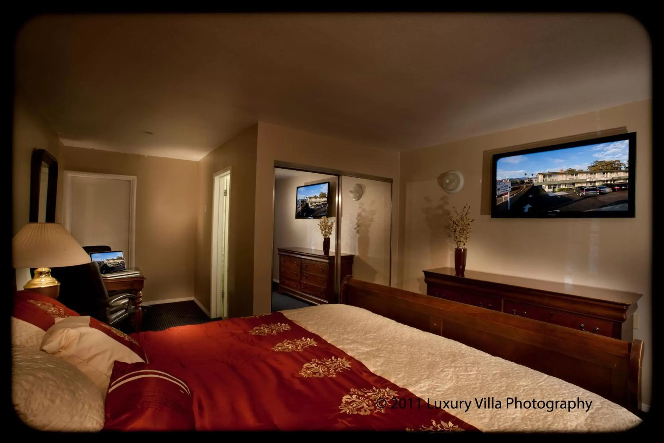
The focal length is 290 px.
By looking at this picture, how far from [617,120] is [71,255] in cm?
428

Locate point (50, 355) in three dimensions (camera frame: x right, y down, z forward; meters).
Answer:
(-0.84, 0.40, 0.86)

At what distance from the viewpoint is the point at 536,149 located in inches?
111

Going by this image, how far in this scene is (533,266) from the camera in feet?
9.43

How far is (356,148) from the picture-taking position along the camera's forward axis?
3812 millimetres

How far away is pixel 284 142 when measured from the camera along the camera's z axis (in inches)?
124

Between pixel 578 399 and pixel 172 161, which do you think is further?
pixel 172 161

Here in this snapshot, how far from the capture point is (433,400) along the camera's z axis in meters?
1.09

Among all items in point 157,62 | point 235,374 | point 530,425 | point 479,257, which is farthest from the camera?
point 479,257

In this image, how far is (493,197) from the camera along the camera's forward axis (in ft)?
10.4

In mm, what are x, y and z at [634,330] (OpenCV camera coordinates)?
(2405, 862, 2289)

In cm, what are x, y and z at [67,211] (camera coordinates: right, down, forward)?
(-372, -14, 406)

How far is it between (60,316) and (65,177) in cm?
384

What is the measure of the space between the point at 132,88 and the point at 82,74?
31 cm

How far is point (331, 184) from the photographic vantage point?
12.0 feet

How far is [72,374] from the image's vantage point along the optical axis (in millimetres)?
806

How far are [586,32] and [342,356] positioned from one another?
6.93ft

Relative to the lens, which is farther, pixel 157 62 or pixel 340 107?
pixel 340 107

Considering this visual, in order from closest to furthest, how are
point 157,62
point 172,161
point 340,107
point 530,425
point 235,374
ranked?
point 530,425, point 235,374, point 157,62, point 340,107, point 172,161

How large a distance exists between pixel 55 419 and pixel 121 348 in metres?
0.55

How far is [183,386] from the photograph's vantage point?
40.4 inches

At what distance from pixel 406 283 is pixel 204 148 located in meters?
3.51

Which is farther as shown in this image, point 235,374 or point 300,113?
point 300,113
